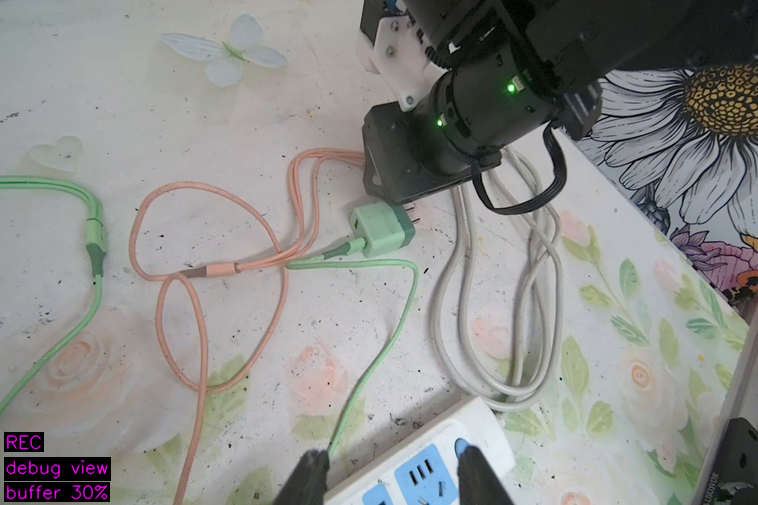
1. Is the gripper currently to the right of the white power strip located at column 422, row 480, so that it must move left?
No.
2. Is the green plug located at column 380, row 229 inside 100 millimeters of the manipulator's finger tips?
No.
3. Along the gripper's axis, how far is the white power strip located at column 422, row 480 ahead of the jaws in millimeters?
96
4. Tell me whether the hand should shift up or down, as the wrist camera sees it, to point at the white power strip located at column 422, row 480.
down
